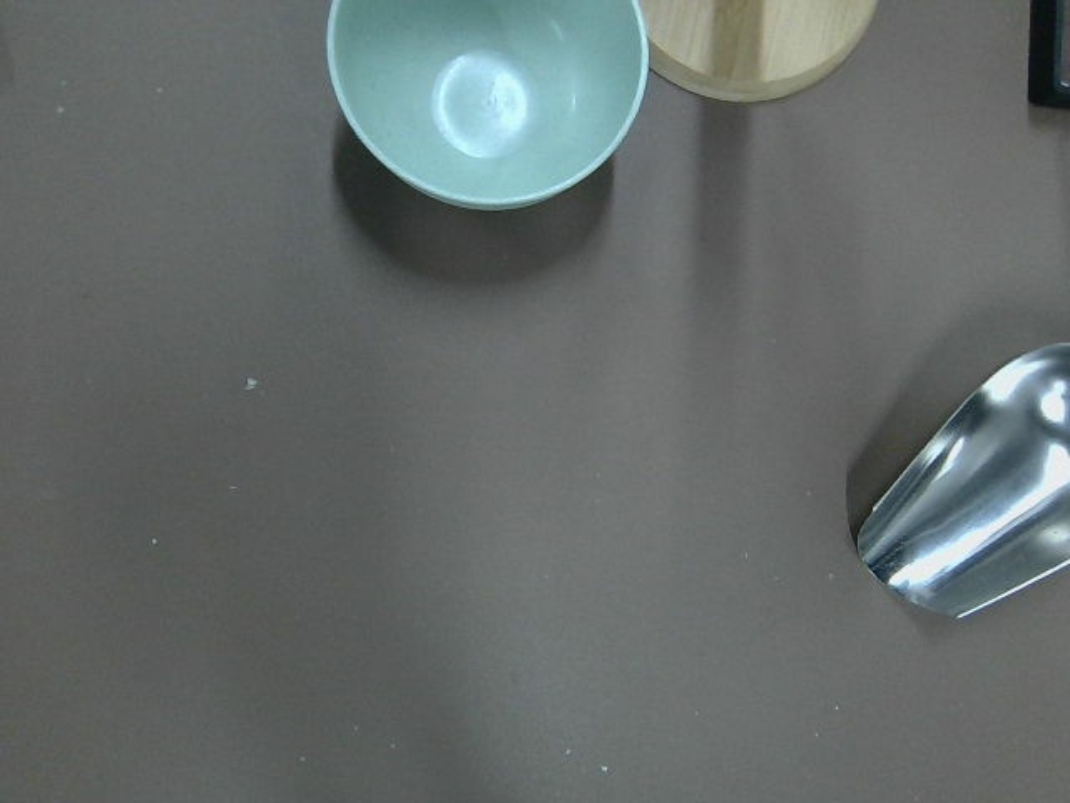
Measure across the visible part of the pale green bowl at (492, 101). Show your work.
True span ~ 12.4 cm
Edges: (341, 104), (639, 104)
Span in the image = 639 - 341 = 298 px
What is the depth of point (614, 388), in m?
0.378
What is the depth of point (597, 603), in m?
0.372
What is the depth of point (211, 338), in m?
0.362
